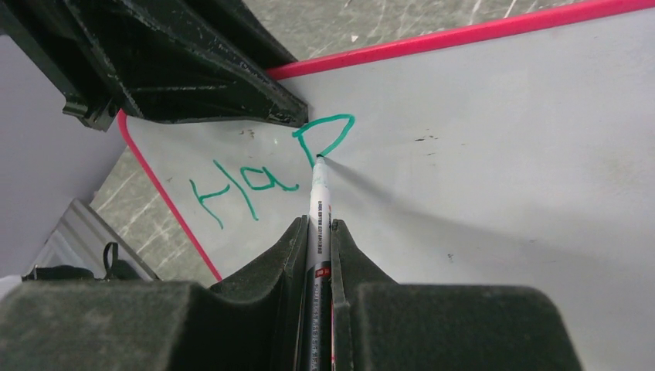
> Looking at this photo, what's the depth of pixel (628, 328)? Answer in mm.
192
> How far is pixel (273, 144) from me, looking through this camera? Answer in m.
0.192
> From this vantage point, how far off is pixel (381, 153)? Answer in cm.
17.6
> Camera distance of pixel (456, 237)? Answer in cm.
19.5
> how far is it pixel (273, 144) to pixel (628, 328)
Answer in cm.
23.1
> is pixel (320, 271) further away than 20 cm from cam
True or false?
False.
